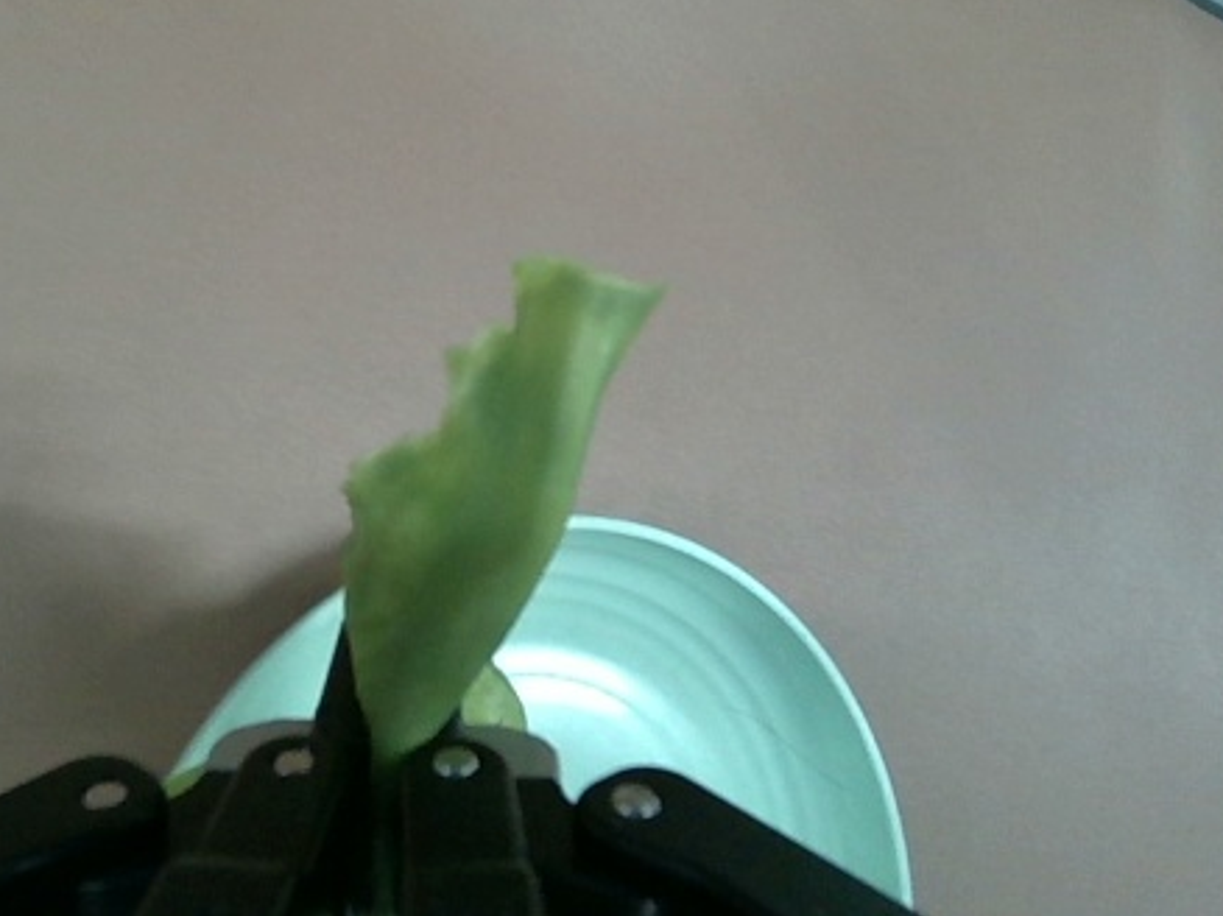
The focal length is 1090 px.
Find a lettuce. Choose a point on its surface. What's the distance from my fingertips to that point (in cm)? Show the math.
Where the fingertips would meet: at (401, 714), depth: about 16.4 cm
Lettuce: at (464, 504), depth: about 12.8 cm
Forward = object depth - fingertip depth = 12.8 - 16.4 = -3.6 cm
Right of the fingertips: about 1.0 cm
Down from the fingertips: about -3.9 cm
Total distance = sqrt(forward^2 + right^2 + down^2) = sqrt((-3.6)^2 + 1.0^2 + (-3.9)^2) = 5.4 cm
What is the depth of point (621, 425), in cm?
29.1
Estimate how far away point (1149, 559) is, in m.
0.371
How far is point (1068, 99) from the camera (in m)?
0.392
